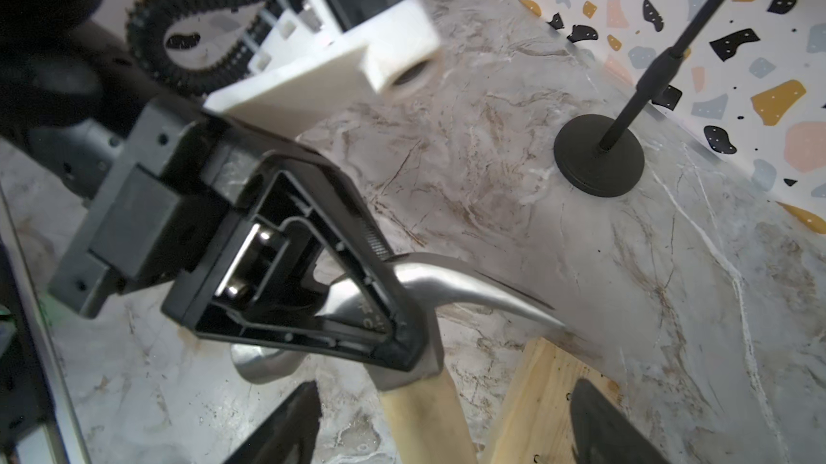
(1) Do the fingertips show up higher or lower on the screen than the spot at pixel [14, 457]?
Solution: Higher
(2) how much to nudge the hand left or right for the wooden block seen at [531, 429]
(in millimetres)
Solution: Right by 70 millimetres
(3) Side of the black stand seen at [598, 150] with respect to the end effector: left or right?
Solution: Right
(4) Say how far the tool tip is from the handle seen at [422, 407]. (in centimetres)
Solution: 3.6 centimetres
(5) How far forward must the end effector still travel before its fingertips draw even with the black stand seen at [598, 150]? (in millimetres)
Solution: 344 millimetres
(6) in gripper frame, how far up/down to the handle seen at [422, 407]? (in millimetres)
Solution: Down by 30 millimetres
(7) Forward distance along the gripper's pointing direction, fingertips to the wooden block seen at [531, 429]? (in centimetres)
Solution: 10.4 centimetres
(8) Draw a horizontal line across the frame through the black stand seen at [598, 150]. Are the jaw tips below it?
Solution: Yes
